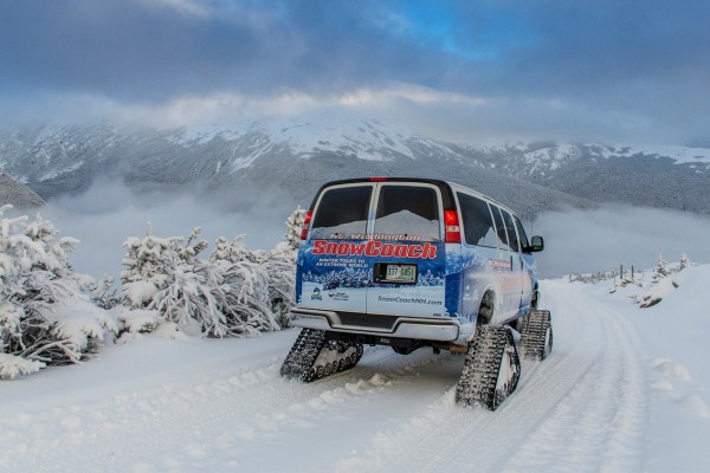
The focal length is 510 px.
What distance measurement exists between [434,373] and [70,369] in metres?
4.69

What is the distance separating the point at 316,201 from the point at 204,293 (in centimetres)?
347

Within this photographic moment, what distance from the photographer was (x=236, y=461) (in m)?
3.78

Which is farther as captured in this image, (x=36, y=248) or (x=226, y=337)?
(x=226, y=337)

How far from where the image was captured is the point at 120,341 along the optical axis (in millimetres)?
7133

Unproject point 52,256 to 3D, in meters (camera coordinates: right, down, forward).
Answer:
(-3.66, 0.24, 6.14)

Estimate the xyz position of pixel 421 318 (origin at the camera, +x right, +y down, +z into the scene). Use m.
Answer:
(0.72, 0.88, 5.44)

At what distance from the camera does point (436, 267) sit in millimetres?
5402

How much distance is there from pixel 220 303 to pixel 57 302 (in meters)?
3.18

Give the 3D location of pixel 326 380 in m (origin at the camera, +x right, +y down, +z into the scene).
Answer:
(-0.37, 1.83, 6.47)

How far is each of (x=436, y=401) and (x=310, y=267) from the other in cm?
207

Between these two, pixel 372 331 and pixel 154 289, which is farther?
pixel 154 289

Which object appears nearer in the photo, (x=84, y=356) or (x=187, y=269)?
(x=84, y=356)

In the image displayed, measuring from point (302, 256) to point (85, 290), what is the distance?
4091 millimetres

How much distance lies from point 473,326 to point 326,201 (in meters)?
2.30

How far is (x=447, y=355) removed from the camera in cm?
856

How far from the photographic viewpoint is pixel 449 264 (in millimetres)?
5387

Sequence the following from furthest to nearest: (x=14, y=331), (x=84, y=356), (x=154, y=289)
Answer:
1. (x=154, y=289)
2. (x=84, y=356)
3. (x=14, y=331)

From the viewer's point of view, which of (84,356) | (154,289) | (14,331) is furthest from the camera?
(154,289)

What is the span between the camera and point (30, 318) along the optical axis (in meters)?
5.97

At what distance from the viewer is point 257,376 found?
630 cm

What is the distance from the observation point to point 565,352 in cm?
919

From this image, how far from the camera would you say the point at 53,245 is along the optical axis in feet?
20.6
